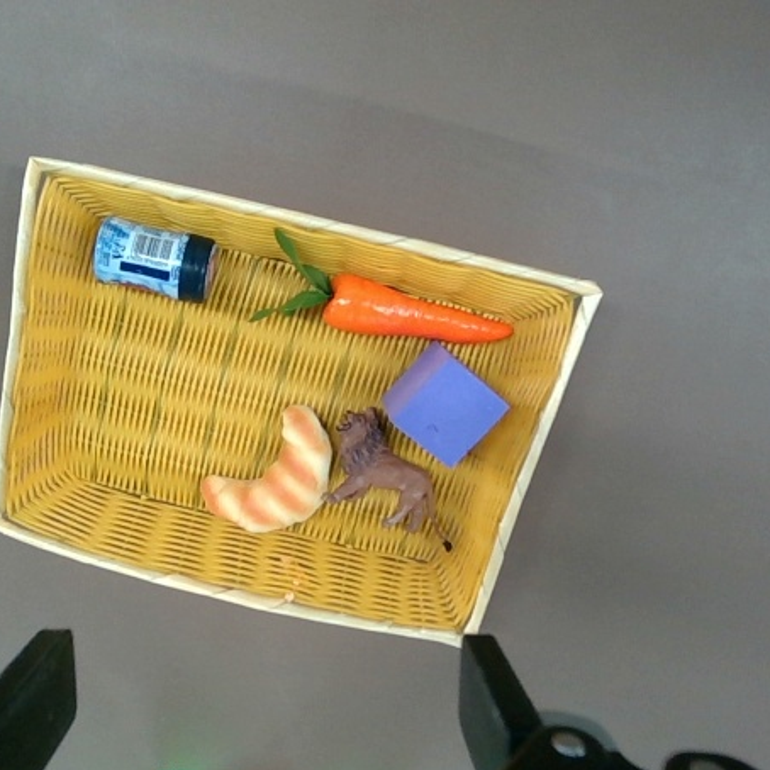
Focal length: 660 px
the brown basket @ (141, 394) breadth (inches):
14.7
